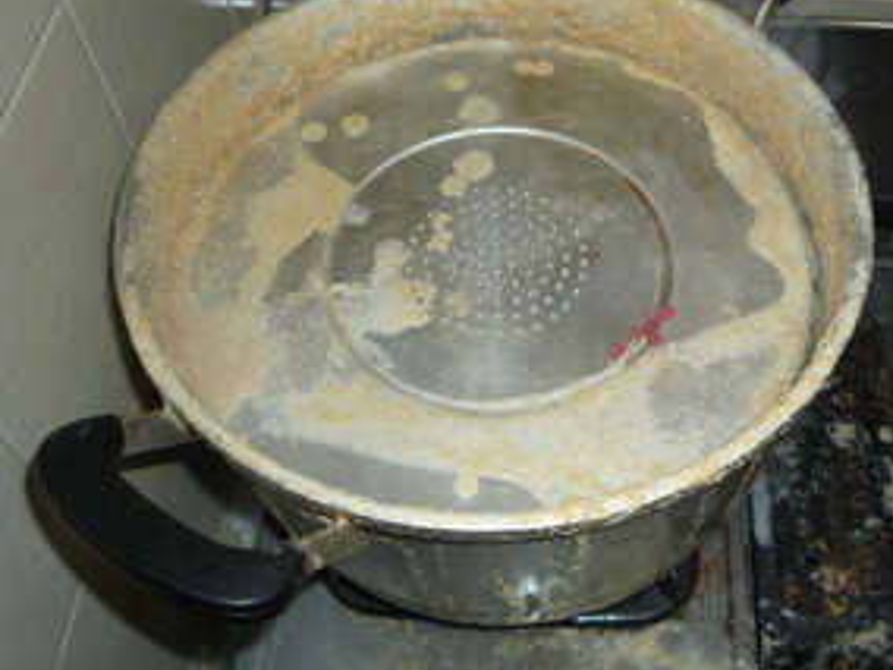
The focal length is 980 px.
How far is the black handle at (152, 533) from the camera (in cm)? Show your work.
Opposite edges: (44, 439), (279, 611)
True size ≈ 12.2 cm
Apparent size = √((279 − 44)² + (611 − 439)²) = 291 px
Depth = focal length × true size / apparent size = 980 × 12.2 / 291 = 41.1 cm
